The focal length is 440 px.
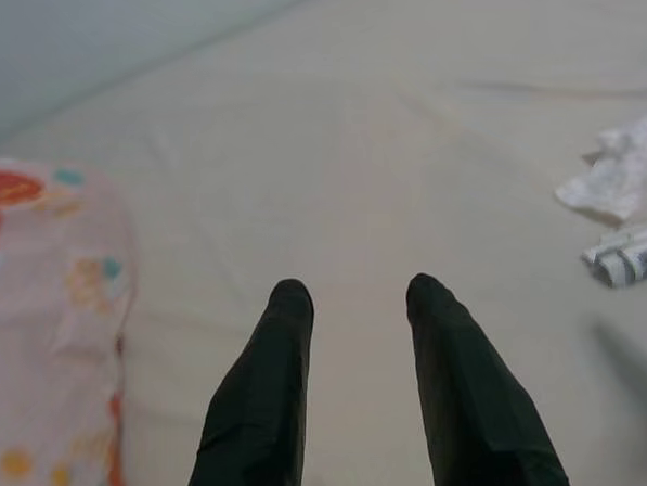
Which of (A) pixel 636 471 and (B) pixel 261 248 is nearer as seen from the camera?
(A) pixel 636 471

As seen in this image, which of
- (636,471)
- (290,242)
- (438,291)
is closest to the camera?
(438,291)

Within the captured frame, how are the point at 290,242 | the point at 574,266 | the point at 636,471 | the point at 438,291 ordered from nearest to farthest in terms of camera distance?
the point at 438,291 → the point at 636,471 → the point at 574,266 → the point at 290,242

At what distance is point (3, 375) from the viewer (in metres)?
0.259

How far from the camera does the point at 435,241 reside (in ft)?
1.149

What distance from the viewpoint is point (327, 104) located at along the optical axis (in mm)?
521

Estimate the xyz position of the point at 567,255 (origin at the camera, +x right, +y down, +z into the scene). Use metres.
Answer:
(0.172, 0.009, 0.310)

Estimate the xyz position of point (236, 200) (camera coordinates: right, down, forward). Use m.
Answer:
(-0.089, -0.044, 0.451)

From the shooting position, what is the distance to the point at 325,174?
441mm

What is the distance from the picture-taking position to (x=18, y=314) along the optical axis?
29.4 centimetres

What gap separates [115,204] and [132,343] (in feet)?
0.585

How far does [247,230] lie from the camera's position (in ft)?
1.375

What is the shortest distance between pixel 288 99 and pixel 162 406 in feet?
1.260

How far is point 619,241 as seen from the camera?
29.8 cm

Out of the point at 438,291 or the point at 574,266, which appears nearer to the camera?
the point at 438,291

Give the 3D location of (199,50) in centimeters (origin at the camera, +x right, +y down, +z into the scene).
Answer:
(-21.5, -33.4, 76.5)

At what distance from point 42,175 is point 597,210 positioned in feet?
1.601

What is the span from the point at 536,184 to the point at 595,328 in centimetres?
13.1

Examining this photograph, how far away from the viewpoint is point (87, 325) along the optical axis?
33.0cm

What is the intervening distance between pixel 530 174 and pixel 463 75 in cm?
17.9

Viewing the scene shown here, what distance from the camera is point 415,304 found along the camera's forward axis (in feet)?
0.319

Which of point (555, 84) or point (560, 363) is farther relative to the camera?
point (555, 84)

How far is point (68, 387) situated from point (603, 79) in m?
0.522
